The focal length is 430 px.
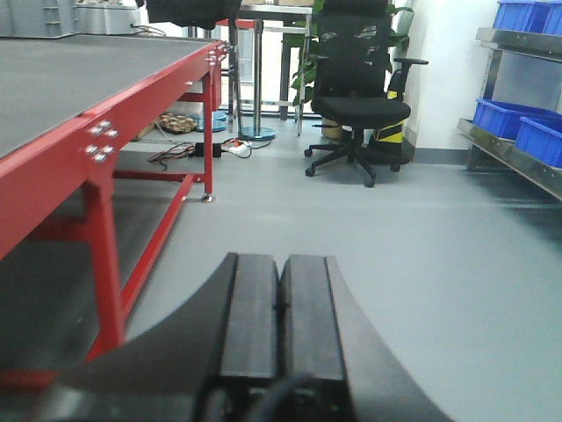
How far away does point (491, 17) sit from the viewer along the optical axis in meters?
2.64

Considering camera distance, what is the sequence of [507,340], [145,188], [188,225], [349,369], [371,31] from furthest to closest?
[371,31] → [145,188] → [188,225] → [507,340] → [349,369]

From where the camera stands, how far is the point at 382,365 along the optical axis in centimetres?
8.0

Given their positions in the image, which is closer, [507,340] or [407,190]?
[507,340]

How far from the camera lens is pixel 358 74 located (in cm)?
280.4

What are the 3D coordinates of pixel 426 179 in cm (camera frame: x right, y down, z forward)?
(96.3, -6.5, 271.9)

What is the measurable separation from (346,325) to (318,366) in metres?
0.01

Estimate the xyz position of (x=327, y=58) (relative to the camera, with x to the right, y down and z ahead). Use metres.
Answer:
(0.315, -0.743, 2.454)

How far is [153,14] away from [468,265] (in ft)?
6.37

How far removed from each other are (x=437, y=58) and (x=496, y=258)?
1.42 metres

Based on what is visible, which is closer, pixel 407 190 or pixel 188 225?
pixel 188 225

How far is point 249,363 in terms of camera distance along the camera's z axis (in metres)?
0.08

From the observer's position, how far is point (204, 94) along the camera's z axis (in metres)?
2.05

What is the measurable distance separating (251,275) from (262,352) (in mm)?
27

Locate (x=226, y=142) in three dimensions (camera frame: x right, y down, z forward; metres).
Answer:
(-0.337, -0.347, 3.166)

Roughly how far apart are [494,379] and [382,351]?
56.23 inches

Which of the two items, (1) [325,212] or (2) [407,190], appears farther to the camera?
(2) [407,190]

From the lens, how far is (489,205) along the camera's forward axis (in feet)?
7.84

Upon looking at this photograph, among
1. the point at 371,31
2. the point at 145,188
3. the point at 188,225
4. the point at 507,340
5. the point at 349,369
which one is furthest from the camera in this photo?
the point at 371,31

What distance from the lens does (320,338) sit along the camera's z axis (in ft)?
0.29

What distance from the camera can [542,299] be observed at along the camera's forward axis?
1.62 m

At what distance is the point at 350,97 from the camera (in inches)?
112.59

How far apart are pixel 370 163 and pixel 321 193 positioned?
0.68 m
